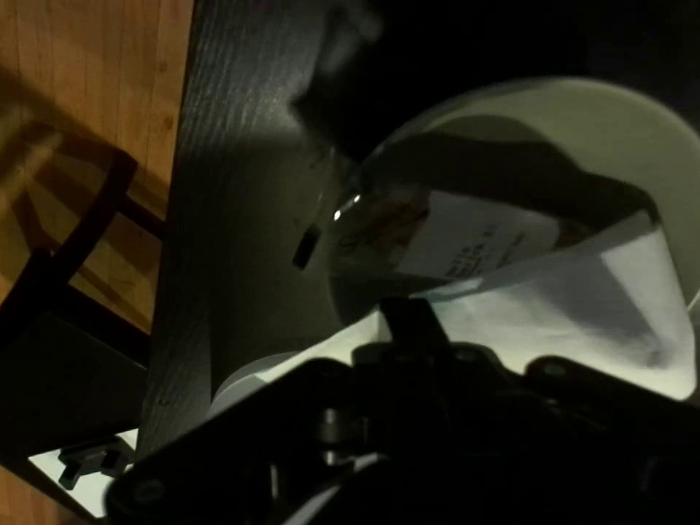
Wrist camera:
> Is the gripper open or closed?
It looks closed
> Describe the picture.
In dim light, a dark gripper is over a dark table with a pale round dish, a labelled clear packet and a white sheet of paper or cloth, with a dark chair on a wooden floor to the left.
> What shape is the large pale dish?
It is round.
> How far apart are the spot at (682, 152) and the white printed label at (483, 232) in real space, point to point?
Around 2.9in
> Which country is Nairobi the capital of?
Kenya
